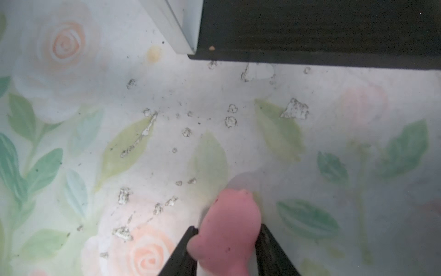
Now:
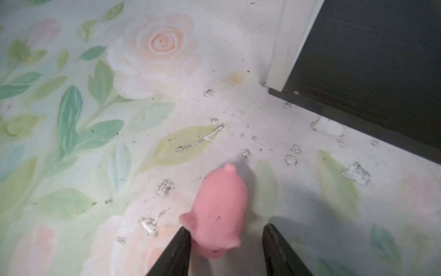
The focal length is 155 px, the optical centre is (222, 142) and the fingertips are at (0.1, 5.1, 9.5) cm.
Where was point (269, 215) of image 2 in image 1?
[224, 182]
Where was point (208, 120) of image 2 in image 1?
[141, 113]
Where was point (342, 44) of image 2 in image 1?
out of view
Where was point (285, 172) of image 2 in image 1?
[228, 136]
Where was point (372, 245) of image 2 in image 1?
[321, 172]
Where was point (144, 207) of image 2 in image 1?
[113, 220]
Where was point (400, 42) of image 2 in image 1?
out of view
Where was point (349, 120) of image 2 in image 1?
[275, 56]
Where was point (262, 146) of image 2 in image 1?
[200, 119]
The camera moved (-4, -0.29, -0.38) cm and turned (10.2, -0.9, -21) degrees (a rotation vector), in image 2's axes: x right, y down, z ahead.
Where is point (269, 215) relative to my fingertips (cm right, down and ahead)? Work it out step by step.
In image 1: (224, 182)
Lens distortion: small
Without the rotation = (224, 182) rotated by (-10.2, 0.9, 21) degrees = (206, 211)
Shift in x = 206 - 269 = -63 px
Pixels from centre = 206 - 222 = -16 px
Depth = (focal length × move right - pixels from centre × move ahead) / shift = (155 × (-4) - (-16) × (-0.38)) / (-63) = (-620 - 6.08) / (-63) = -626.08 / (-63) = 9.9 cm
Right of the camera ≈ 3.0 cm
Down from the camera ≈ 4.3 cm
From the fingertips = (right, down, depth) - fingertips = (3.0, 4.3, 9.9) - (0.1, 5.1, 9.5) = (2.9, -0.8, 0.4) cm
Between the fingers? maybe
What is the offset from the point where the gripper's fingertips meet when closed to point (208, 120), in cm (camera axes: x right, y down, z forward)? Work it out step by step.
In image 1: (141, 113)
Lens distortion: small
Without the rotation = (141, 113) rotated by (-10.2, 0.9, 21) degrees = (157, 115)
Shift in x = 157 - 208 = -51 px
Pixels from centre = 157 - 222 = -65 px
Depth = (focal length × move right - pixels from centre × move ahead) / shift = (155 × (-4) - (-65) × (-0.38)) / (-51) = (-620 - 24.7) / (-51) = -644.7 / (-51) = 12.6 cm
Right of the camera = (x - centre x) × depth / focal length = (208 - 222) × 12.6 / 155 = -1.1 cm
Down from the camera = (y - centre y) × depth / focal length = (120 - 142) × 12.6 / 155 = -1.8 cm
From the fingertips = (right, down, depth) - fingertips = (-1.1, -1.8, 12.6) - (0.1, 5.1, 9.5) = (-1.2, -6.9, 3.1) cm
Between the fingers? no
